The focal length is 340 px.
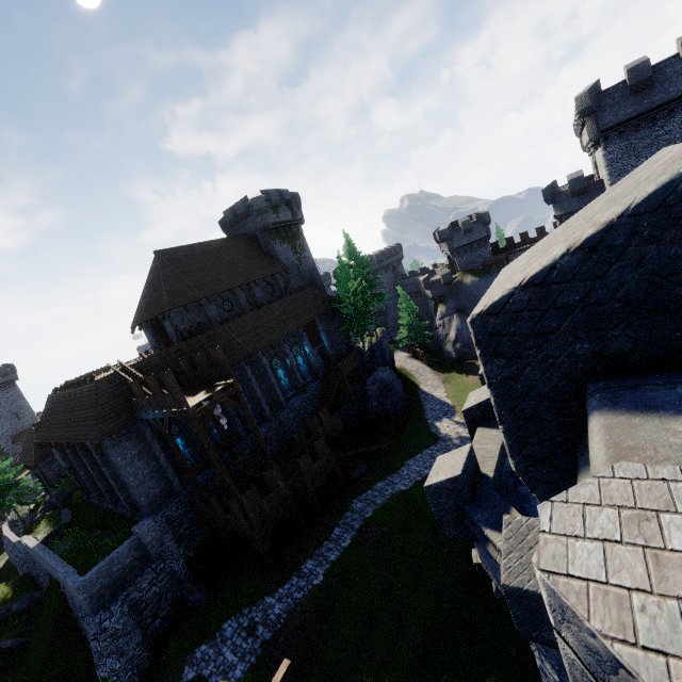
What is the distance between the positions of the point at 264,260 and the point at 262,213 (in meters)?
5.10

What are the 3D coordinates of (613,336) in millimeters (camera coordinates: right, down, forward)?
(1415, -25, 1772)

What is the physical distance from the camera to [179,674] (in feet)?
54.7

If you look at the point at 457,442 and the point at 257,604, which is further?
the point at 457,442

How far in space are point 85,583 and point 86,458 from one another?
8.29m

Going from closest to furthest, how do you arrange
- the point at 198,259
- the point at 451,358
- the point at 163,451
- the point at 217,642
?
1. the point at 217,642
2. the point at 163,451
3. the point at 198,259
4. the point at 451,358

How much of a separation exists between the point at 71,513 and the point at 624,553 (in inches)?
1643

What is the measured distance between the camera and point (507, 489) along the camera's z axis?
412 inches

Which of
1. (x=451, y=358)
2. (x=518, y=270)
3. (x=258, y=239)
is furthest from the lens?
(x=451, y=358)

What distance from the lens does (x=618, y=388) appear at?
5.61ft

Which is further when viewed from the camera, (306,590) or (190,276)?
(190,276)

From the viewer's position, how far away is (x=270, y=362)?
31.4 m

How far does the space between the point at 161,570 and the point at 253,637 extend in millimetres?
7340

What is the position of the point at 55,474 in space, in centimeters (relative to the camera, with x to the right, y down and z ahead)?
(-3064, 1438, 3666)

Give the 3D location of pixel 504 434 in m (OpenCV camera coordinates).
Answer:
(1.11, 0.63, 2.31)

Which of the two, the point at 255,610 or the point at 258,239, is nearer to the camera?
the point at 255,610

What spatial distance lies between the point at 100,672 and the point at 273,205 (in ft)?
128

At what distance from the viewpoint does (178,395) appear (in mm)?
17656

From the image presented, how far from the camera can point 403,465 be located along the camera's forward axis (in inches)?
1142

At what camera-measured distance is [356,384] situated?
3844cm

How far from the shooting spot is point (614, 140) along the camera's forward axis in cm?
2842

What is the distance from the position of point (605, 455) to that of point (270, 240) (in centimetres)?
4045

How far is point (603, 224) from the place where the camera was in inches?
64.8
